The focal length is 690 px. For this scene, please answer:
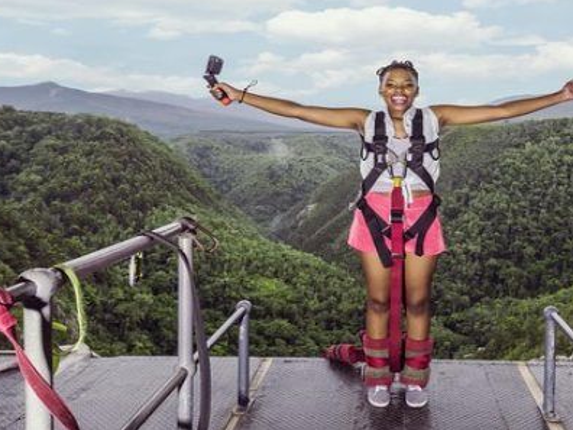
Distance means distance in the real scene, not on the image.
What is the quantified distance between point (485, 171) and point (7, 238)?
28.0 metres

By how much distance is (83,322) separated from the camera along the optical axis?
2018 millimetres

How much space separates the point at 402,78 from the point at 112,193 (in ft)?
103

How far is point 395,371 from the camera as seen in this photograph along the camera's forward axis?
175 inches

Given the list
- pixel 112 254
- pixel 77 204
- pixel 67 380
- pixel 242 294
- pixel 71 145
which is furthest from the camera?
pixel 71 145

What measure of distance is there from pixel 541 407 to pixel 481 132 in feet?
158

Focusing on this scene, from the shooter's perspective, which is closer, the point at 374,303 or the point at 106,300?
the point at 374,303

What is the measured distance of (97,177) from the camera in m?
34.8

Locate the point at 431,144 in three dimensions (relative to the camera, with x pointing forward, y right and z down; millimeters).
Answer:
(3966, 854, -417)

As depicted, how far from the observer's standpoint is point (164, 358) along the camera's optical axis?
18.7 feet

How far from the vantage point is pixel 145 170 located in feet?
127

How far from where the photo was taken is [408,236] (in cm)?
403

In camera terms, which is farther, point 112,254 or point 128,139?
point 128,139

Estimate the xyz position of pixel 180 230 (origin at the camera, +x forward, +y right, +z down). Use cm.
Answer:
(315, -47, 7)

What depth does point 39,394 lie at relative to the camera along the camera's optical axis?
1.75 metres

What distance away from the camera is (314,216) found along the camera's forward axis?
56049 mm

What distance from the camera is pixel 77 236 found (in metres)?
29.8

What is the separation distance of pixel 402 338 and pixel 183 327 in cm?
183

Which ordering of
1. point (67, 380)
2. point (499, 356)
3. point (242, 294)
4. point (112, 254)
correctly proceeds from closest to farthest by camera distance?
point (112, 254), point (67, 380), point (499, 356), point (242, 294)

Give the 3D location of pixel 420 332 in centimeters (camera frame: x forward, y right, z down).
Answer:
(431, 85, 74)

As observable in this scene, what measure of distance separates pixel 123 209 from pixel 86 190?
6.86 ft

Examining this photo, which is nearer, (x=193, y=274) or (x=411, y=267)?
(x=193, y=274)

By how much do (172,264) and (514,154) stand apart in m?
24.3
